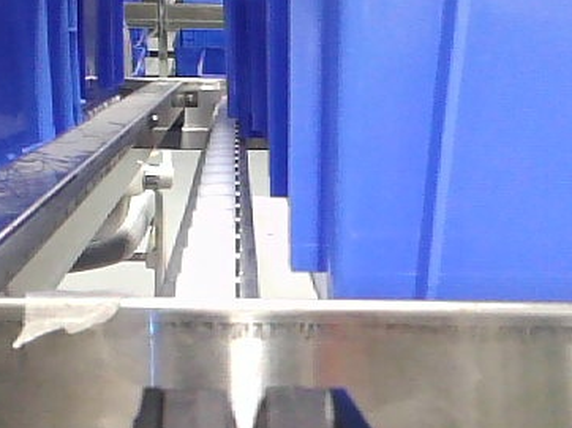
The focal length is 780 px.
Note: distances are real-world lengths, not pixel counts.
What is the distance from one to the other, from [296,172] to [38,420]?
0.110 m

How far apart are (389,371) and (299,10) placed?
0.113 metres

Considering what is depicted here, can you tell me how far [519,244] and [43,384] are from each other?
13.7cm

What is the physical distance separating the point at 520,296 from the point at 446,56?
0.239 feet

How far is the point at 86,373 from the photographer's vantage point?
0.200m

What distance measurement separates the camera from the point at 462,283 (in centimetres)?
22.5

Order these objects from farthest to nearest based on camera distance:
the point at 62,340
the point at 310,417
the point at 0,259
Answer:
the point at 0,259, the point at 62,340, the point at 310,417

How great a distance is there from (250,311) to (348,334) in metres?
0.026

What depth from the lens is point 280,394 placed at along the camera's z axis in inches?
4.13

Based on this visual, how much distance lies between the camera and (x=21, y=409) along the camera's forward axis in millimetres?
199

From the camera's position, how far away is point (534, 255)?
0.749 feet

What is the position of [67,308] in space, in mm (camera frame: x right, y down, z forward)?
(-56, 24, 198)

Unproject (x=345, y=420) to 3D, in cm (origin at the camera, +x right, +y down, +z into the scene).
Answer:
(0.8, 2.7, 10.1)

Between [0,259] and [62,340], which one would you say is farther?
[0,259]

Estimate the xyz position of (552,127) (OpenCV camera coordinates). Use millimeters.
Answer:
(72, -24, 219)

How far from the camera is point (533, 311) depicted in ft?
0.675

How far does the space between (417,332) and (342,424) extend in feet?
0.358

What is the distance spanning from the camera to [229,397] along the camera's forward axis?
0.207 m

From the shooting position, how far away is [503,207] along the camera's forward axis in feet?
0.734

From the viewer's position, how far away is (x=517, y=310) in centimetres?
20.5

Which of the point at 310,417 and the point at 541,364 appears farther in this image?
the point at 541,364

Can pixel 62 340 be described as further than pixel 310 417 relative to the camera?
Yes

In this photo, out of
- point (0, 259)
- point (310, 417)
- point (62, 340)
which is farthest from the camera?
point (0, 259)
